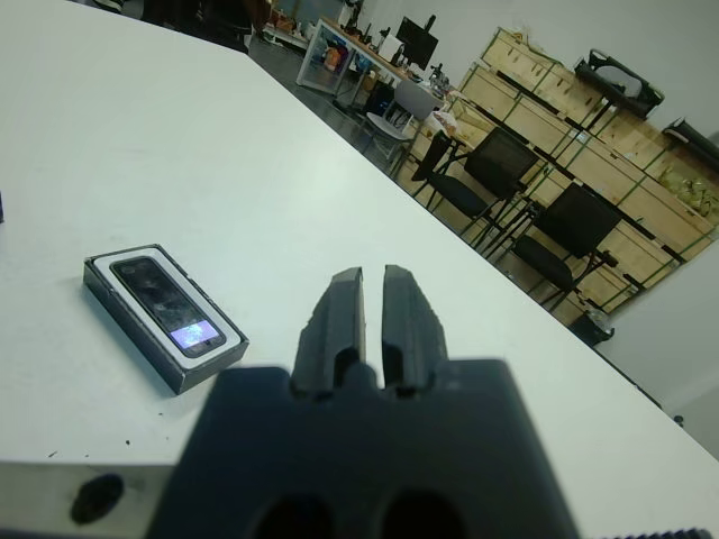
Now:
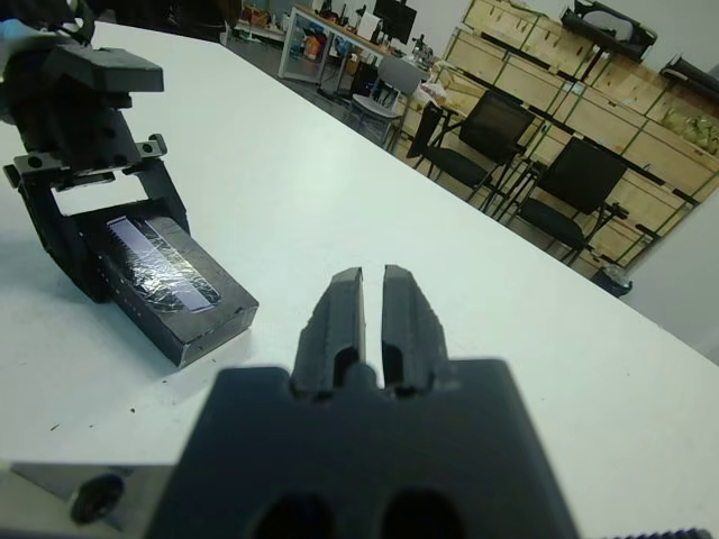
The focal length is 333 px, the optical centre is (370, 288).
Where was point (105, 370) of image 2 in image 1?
[103, 395]
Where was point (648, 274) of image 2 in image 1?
[631, 323]
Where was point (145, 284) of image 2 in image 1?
moved
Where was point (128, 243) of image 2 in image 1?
moved
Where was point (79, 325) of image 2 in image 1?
[82, 346]
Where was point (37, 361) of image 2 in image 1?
[39, 381]
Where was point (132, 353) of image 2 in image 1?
[130, 380]
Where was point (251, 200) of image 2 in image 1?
[259, 226]
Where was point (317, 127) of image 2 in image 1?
[330, 153]
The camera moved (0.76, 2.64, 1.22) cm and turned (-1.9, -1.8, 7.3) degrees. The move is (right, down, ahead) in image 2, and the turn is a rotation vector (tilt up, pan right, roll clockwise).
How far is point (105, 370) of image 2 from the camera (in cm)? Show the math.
Match in image 1: (103, 395)
Lens distortion: small
Without the rotation = (103, 395) rotated by (1.9, 1.8, -7.3) degrees = (137, 412)
Disparity in y = 412 - 370 = 42 px
Pixels from centre = 412 - 288 = 124 px
Depth = (focal length · move down - pixels from centre · move ahead) / disparity = (333 · 2.64 - 124 · 1.22) / 42 = (879.12 - 151.28) / 42 = 727.84 / 42 = 17.3 cm
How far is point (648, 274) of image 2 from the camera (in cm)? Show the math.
Match in image 1: (631, 323)
Lens distortion: small
Without the rotation = (631, 323) rotated by (1.9, 1.8, -7.3) degrees = (650, 278)
Disparity in y = 278 - 274 = 4 px, too small to triangulate
Depth by eye ≈ 225.6 cm
